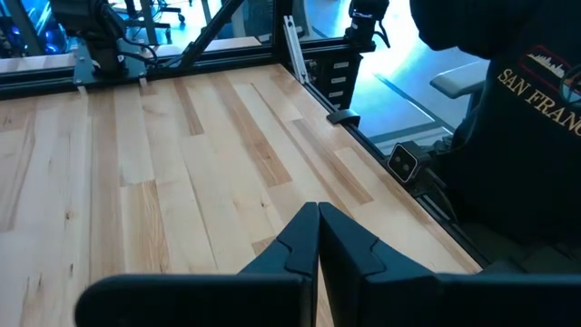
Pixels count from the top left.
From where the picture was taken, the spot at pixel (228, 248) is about 33.6 cm away.
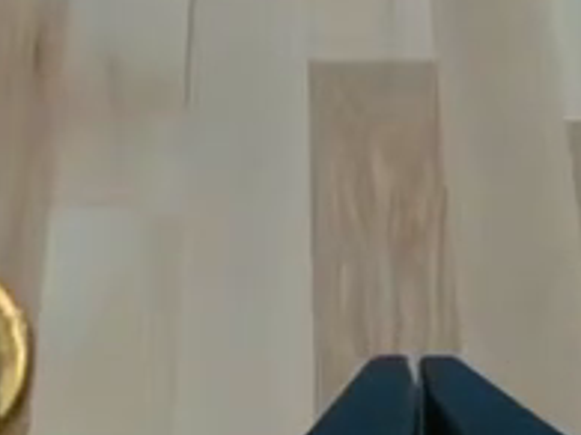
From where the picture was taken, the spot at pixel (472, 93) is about 34.7 cm away.
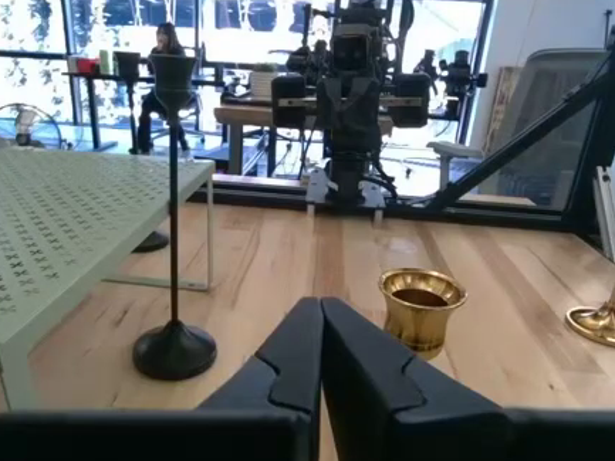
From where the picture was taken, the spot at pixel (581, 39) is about 254.1 cm away.
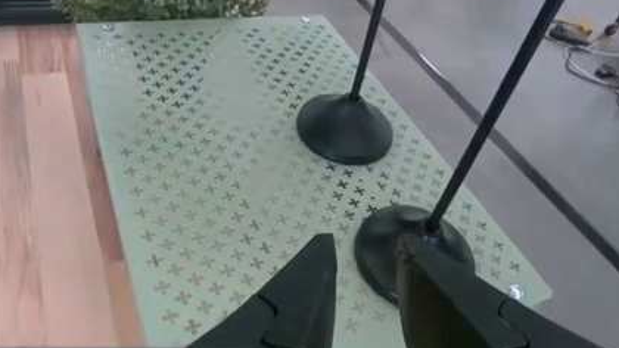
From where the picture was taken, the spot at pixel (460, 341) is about 6.9 cm away.
